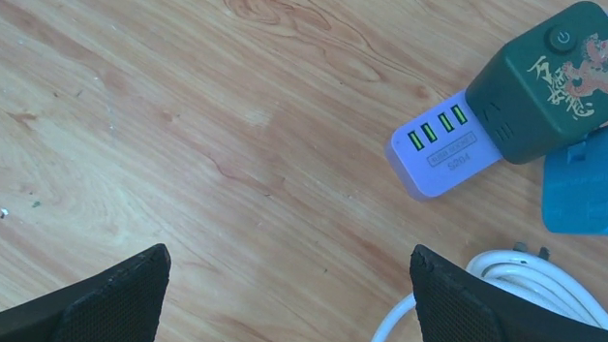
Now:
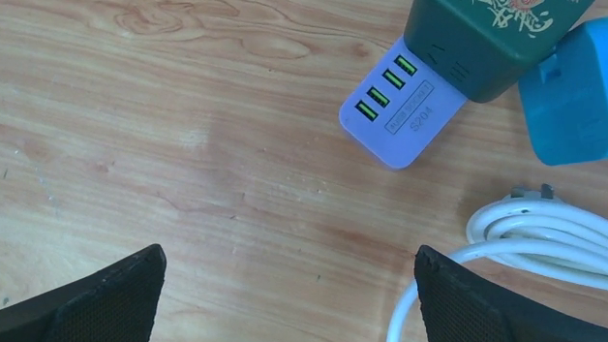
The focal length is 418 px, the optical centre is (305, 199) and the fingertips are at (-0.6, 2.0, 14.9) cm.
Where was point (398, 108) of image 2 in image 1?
[443, 147]
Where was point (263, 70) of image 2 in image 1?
[335, 81]
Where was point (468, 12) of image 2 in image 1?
[531, 84]
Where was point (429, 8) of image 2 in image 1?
[500, 71]
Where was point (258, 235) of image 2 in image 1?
[285, 218]
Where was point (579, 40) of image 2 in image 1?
[607, 135]
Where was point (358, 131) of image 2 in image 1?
[404, 155]
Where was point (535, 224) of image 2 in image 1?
[528, 276]
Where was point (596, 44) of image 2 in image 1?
out of view
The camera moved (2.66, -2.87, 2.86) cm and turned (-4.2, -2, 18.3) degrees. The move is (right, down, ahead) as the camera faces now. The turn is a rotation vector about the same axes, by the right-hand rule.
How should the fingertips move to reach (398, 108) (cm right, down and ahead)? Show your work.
Same point in image 1: (443, 147)
Lens distortion: small
Without the rotation = (443, 147) rotated by (4.2, 2, -18.3) degrees = (432, 71)
Shift in y = 71 - 108 = -37 px
Pixels from centre = 71 - 199 = -128 px
Depth = (focal length * move down - pixels from centre * move ahead) / shift = (418 * (-2.87) - (-128) * 2.86) / (-37) = (-1199.66 - (-366.08)) / (-37) = -833.58 / (-37) = 22.5 cm
Right of the camera = (x - centre x) * depth / focal length = (398 - 305) * 22.5 / 418 = 5.0 cm
Down from the camera = (y - centre y) * depth / focal length = (108 - 199) * 22.5 / 418 = -4.9 cm
Offset = (right, down, depth) - fingertips = (5.0, -4.9, 22.5) - (-0.6, 2.0, 14.9) = (5.6, -6.9, 7.6) cm
Between the fingers? no
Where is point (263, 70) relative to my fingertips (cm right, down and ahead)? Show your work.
Same point in image 1: (335, 81)
Lens distortion: small
Without the rotation = (335, 81) rotated by (4.2, 2, -18.3) degrees = (306, 42)
Shift in x = 306 - 263 = 43 px
Pixels from centre = 306 - 305 = 1 px
Depth = (focal length * move right - pixels from centre * move ahead) / shift = (418 * 2.66 - 1 * 2.86) / 43 = (1111.88 - 2.86) / 43 = 1109.02 / 43 = 25.8 cm
Right of the camera = (x - centre x) * depth / focal length = (263 - 305) * 25.8 / 418 = -2.6 cm
Down from the camera = (y - centre y) * depth / focal length = (70 - 199) * 25.8 / 418 = -8.0 cm
Offset = (right, down, depth) - fingertips = (-2.6, -8.0, 25.8) - (-0.6, 2.0, 14.9) = (-2.0, -10.0, 10.9) cm
Between the fingers? no
